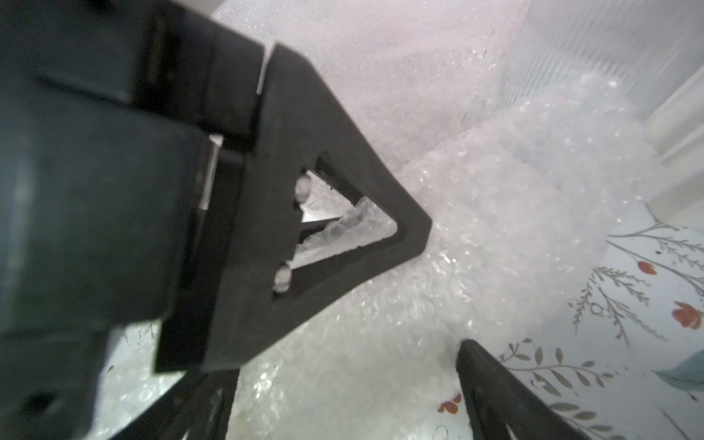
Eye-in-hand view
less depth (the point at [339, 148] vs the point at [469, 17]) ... the point at [339, 148]
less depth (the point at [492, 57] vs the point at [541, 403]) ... the point at [541, 403]
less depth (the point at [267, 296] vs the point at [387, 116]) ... the point at [267, 296]
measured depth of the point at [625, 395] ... 122 mm
